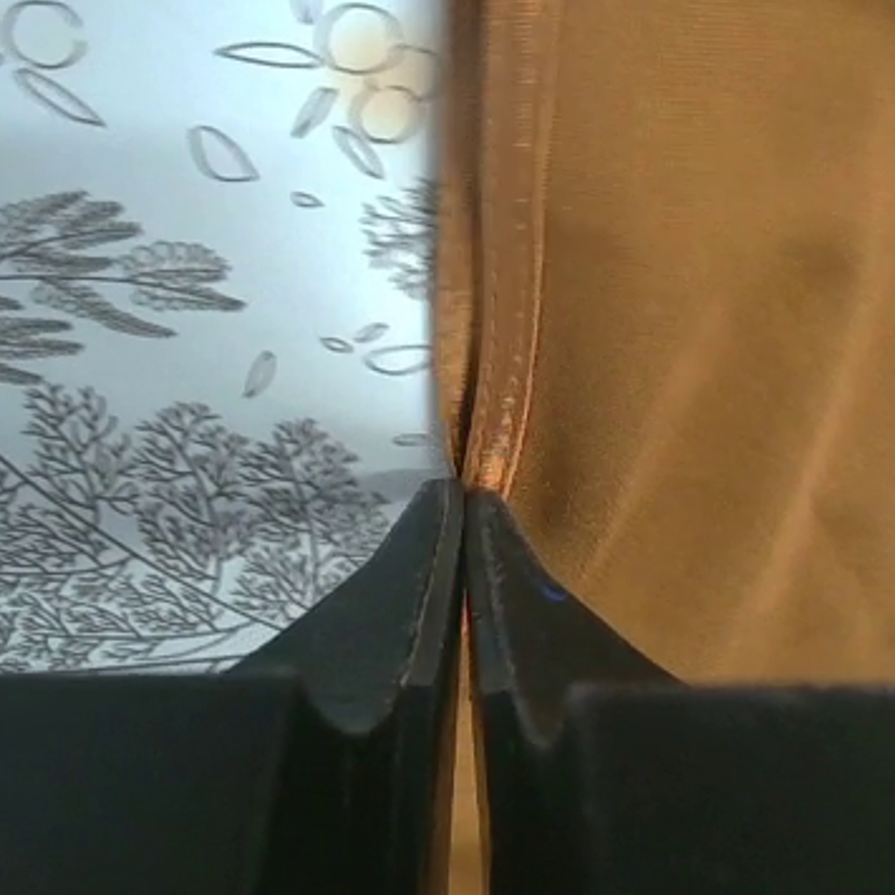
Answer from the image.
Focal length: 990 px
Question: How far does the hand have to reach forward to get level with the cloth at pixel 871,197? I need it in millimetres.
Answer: 38 mm

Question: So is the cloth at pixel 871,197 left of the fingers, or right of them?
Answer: right

